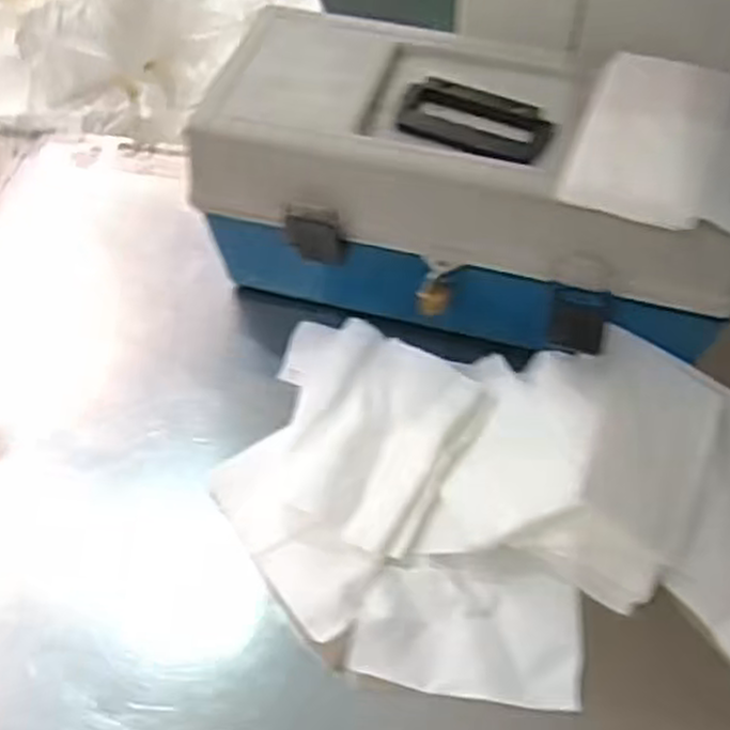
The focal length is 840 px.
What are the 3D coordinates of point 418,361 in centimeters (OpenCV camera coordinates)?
(4.1, -0.2, 64.1)

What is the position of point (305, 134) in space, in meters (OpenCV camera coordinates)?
(-0.042, -0.162, 0.592)

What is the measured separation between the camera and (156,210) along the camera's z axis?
0.821m

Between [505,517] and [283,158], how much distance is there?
29.6 cm

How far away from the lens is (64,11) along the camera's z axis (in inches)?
53.70

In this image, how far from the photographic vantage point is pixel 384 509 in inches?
22.96

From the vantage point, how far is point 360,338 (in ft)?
2.086

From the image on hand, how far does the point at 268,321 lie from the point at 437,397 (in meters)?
0.202

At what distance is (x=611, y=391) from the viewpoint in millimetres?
605

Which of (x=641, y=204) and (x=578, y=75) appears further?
(x=578, y=75)

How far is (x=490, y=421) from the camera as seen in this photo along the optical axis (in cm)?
62.3

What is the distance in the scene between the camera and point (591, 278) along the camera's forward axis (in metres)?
0.581

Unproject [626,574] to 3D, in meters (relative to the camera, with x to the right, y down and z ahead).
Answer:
(0.177, 0.141, 0.568)

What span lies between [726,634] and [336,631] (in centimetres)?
25.8

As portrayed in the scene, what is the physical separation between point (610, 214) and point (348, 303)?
232mm

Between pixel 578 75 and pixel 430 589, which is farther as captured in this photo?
pixel 578 75

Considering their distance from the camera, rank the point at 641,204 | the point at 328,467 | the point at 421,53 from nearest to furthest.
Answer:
the point at 641,204 → the point at 328,467 → the point at 421,53

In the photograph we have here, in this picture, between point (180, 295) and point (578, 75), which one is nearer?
point (578, 75)

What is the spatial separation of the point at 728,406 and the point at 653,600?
16.6cm

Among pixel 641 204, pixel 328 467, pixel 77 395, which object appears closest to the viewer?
pixel 641 204

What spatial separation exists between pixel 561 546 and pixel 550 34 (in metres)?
0.421

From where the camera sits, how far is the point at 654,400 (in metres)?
0.613

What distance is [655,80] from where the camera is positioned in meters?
0.587
